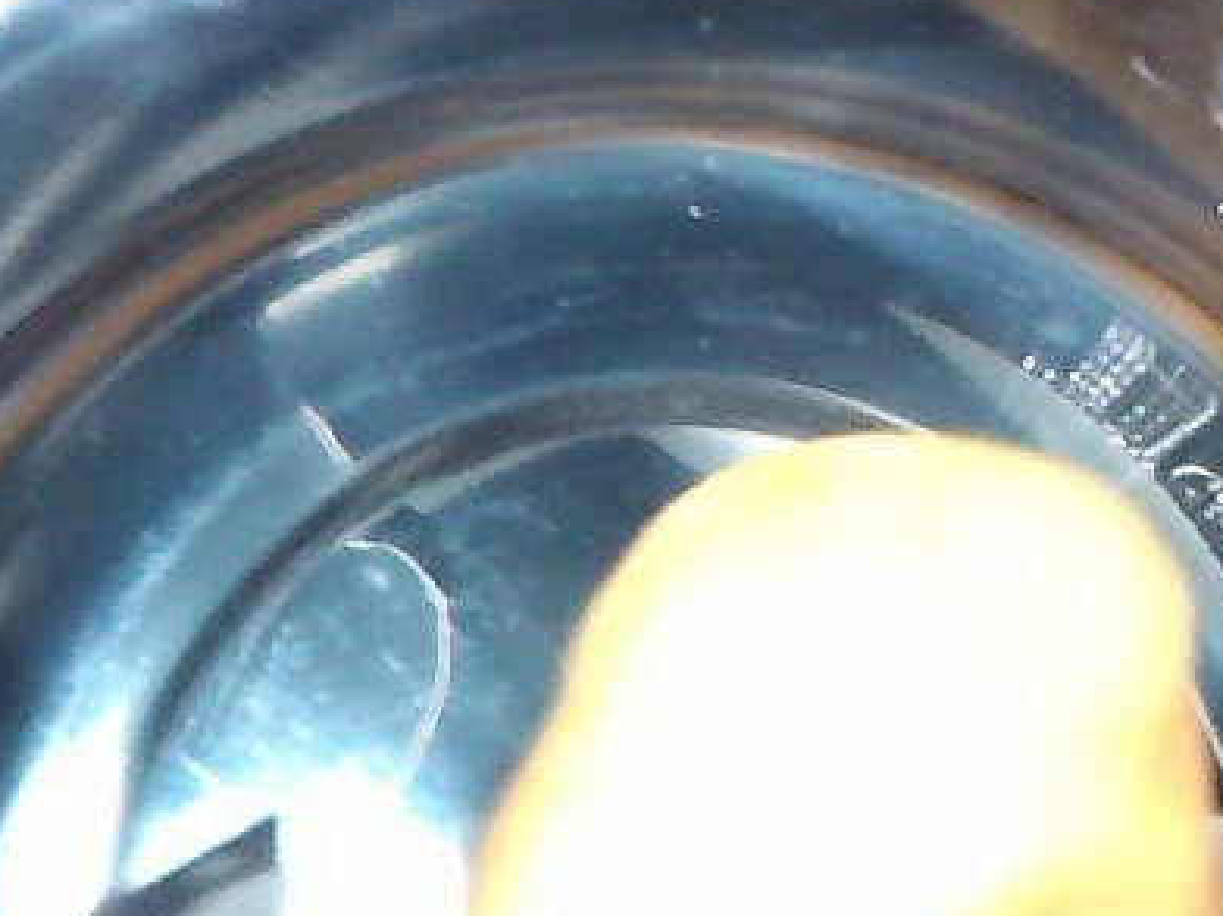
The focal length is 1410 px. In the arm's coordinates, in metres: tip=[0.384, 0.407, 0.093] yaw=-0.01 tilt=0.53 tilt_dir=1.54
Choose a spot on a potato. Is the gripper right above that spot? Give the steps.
Potato: at (846, 880)
Where the gripper would land: (742, 849)
Offset right in the image: about 0.006 m
Offset up in the image: about -0.001 m
Image right, in the arm's axes = (cos(yaw), sin(yaw)) = (cos(-0.01), sin(-0.01)) = (1.000, -0.010)
Image up, in the arm's axes = (-sin(yaw), cos(yaw)) = (0.010, 1.000)
Move = offset right * image right + offset up * image up = 0.006 * (1.000, -0.010) + (-0.001) * (0.010, 1.000) = (0.006, -0.001) m
Goal = tip + move = (0.384, 0.407) + (0.006, -0.001) = (0.390, 0.406) m
Length of the move = sqrt(0.006^2 + (-0.001)^2) = 0.006 m
Lined up (within 0.02 m)? 0.006 < 0.02, so yes
